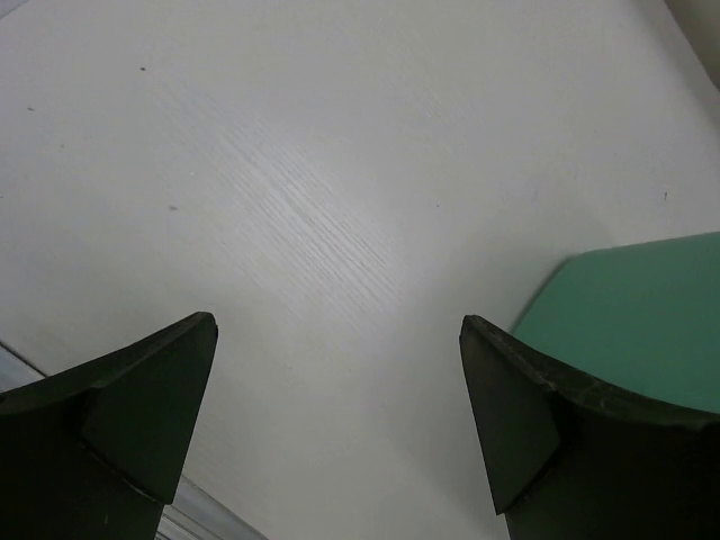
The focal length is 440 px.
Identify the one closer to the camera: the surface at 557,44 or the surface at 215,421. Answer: the surface at 215,421
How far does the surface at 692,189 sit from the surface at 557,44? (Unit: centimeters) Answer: 24.3 centimetres
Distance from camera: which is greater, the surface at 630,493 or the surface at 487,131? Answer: the surface at 487,131
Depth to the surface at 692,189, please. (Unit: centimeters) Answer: 50.9 centimetres
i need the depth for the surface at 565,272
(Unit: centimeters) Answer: 41.0 centimetres
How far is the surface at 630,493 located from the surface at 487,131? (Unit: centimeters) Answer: 39.2 centimetres
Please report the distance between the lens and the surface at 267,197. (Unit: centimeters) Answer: 33.3 centimetres
